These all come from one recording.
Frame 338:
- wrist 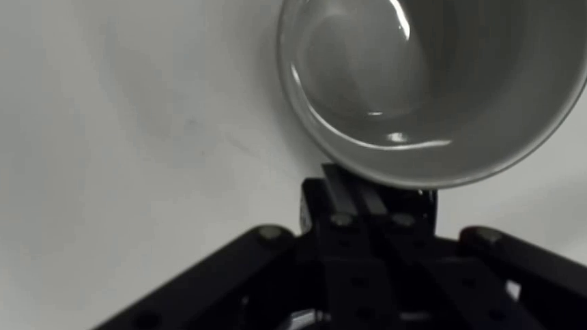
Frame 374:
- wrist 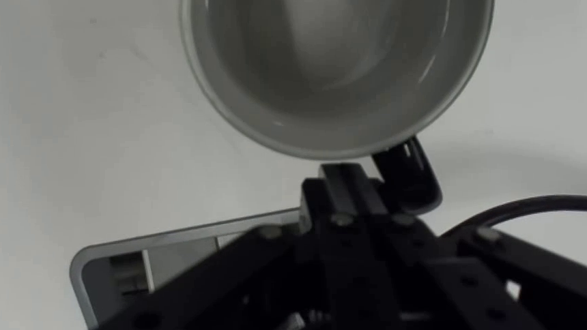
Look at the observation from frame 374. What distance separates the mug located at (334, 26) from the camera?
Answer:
220 mm
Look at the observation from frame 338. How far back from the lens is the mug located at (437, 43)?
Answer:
219 mm
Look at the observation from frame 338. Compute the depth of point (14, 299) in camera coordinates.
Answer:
264 mm
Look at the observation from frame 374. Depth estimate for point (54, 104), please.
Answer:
240 mm
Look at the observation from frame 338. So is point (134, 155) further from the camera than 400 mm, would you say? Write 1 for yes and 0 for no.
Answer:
0
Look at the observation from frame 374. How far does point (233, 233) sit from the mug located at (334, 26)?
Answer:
116 mm
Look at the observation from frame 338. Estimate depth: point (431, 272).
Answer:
107 mm
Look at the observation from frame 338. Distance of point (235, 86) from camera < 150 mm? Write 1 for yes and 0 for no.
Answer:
0
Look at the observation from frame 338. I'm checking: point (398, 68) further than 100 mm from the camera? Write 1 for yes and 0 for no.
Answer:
1
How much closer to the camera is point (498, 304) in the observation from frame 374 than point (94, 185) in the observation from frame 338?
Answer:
149 mm
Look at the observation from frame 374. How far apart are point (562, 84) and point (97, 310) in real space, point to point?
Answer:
263 mm
